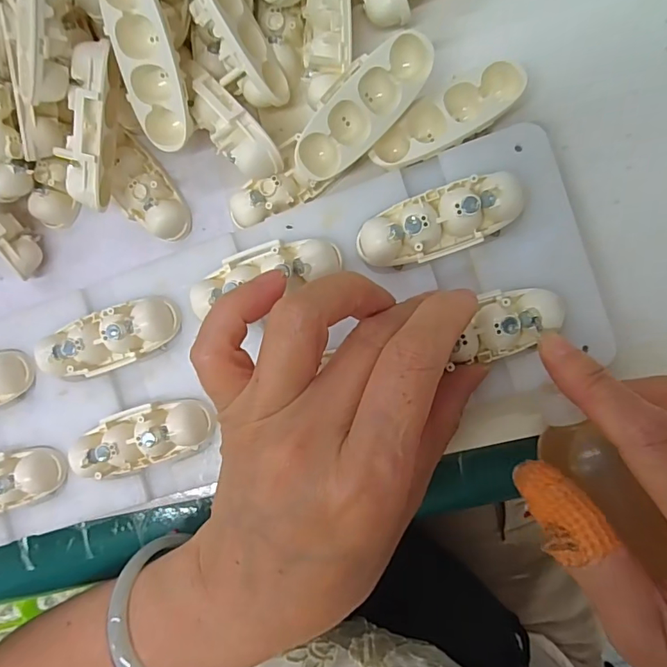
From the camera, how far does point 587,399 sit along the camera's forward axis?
0.156m

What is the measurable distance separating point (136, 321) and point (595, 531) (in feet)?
0.594

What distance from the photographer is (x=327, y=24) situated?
0.194 m

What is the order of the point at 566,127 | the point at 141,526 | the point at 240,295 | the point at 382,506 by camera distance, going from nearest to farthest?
the point at 382,506 < the point at 240,295 < the point at 566,127 < the point at 141,526

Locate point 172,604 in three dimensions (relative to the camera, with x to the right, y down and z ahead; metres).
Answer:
(-0.056, 0.095, 0.171)

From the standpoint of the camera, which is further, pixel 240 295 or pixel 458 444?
pixel 458 444

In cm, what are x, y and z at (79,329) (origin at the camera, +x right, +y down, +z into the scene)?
(-10.6, -0.1, 20.5)

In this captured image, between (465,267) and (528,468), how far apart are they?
78 mm

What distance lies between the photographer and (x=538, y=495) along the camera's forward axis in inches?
6.57

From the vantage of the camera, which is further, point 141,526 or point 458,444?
point 141,526

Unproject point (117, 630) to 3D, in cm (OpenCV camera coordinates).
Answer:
(-8.1, 11.1, 18.3)

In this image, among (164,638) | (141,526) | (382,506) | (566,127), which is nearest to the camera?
(382,506)

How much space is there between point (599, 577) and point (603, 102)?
0.178m

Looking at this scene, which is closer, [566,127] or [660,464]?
[660,464]

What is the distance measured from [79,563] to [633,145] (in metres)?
0.317

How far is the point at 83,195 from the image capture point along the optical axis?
7.96 inches

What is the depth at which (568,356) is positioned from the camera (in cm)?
16.4

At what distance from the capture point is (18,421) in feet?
0.736

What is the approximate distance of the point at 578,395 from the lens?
0.158 m

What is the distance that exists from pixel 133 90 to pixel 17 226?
0.090m

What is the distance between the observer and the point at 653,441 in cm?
14.1

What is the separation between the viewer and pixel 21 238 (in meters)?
0.228
